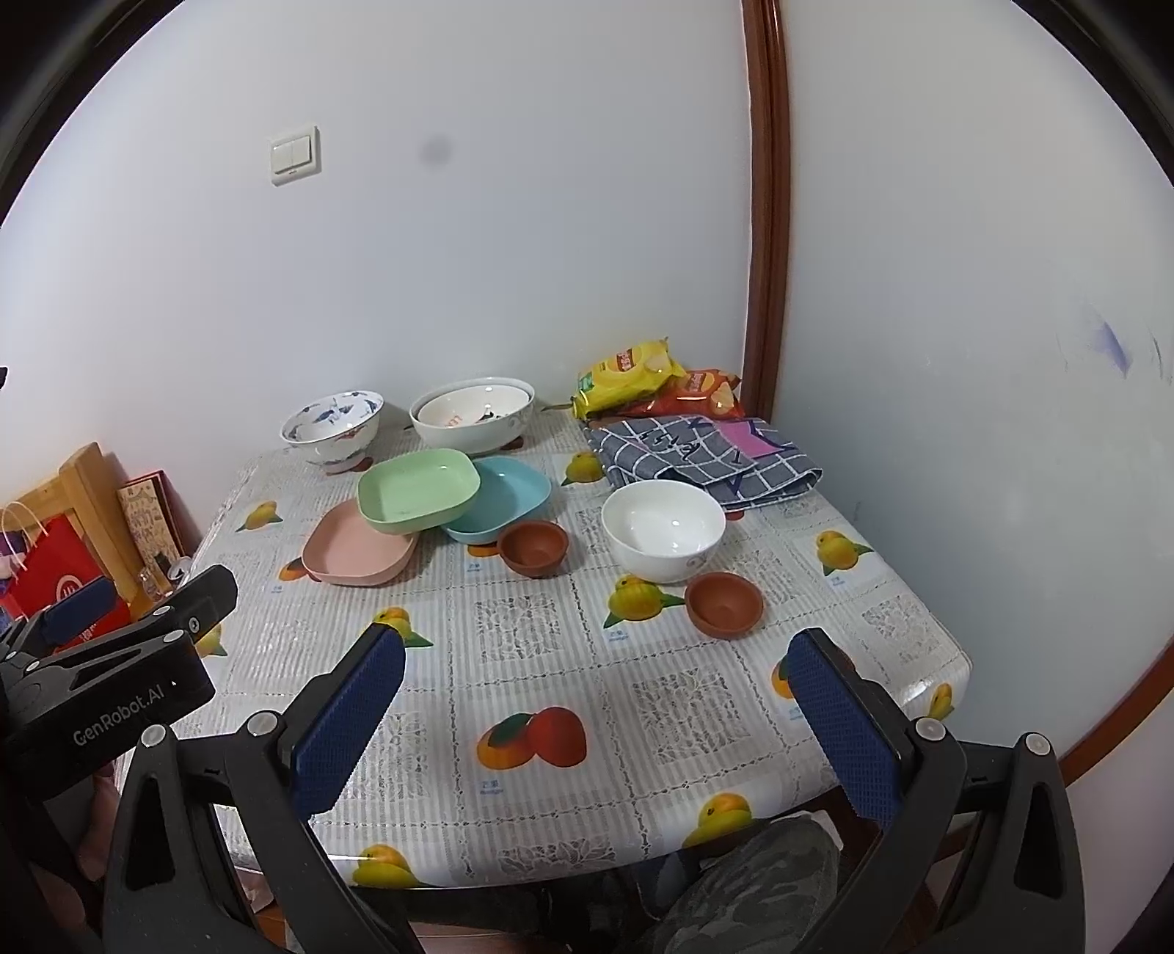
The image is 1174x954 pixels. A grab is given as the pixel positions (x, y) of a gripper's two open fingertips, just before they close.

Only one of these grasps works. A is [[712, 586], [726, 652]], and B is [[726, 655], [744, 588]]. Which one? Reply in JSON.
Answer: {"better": "B", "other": "blocked"}

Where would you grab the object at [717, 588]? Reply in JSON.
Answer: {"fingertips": [[676, 623], [765, 623]]}

